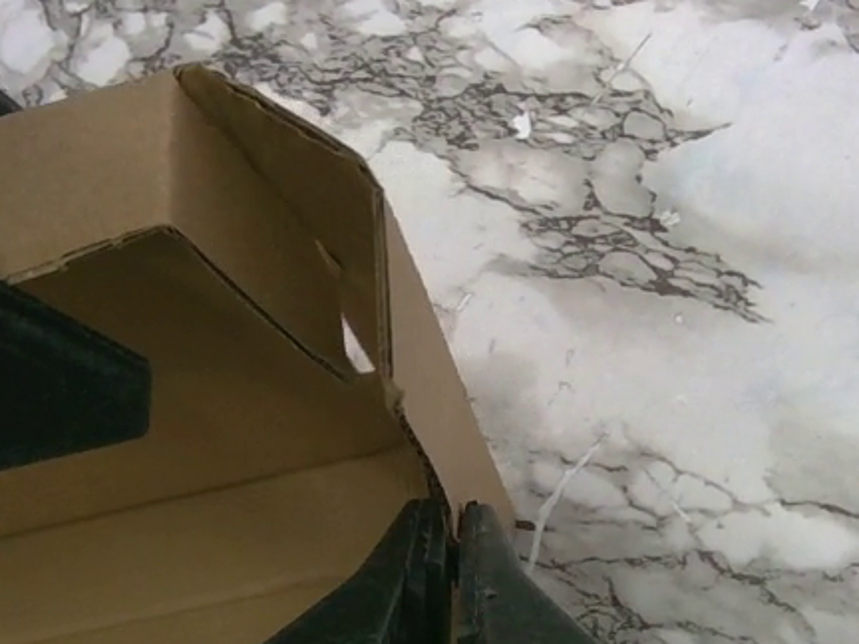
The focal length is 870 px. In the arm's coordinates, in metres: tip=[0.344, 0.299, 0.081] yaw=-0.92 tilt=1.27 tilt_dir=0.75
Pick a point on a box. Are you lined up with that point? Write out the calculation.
Box: pixel (150, 199)
Spot straight below the gripper: (549, 588)
Error right in the image ≈ -0.014 m
Error up in the image ≈ 0.023 m
Image right, in the arm's axes = (cos(yaw), sin(yaw)) = (cos(-0.92), sin(-0.92)) = (0.606, -0.796)
Image up, in the arm's axes = (-sin(yaw), cos(yaw)) = (0.796, 0.606)
Move = error right × image right + error up × image up = -0.014 × (0.606, -0.796) + 0.023 × (0.796, 0.606) = (0.010, 0.025) m
Goal = tip + move = (0.344, 0.299) + (0.010, 0.025) = (0.354, 0.324) m
Length of the move = √(0.010² + 0.025²) = 0.027 m
Lined up (within 0.02 m)? 0.027 ≥ 0.02, so no
